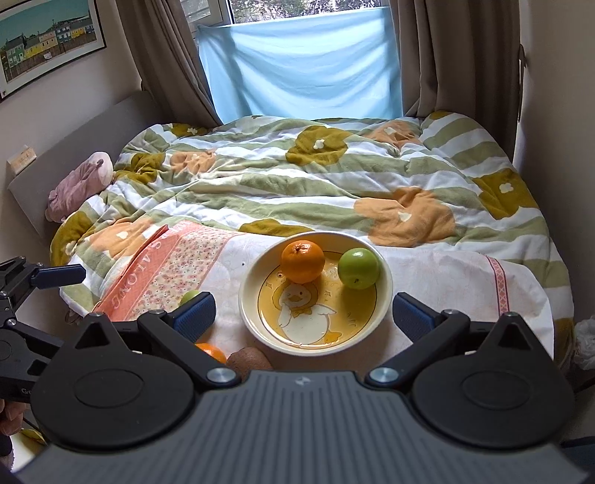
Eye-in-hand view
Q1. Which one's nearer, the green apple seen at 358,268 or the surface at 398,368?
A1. surface at 398,368

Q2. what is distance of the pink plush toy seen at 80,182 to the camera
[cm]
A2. 95.0

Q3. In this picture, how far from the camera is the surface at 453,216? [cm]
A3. 67.4

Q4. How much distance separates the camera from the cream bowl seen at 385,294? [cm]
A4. 32.5

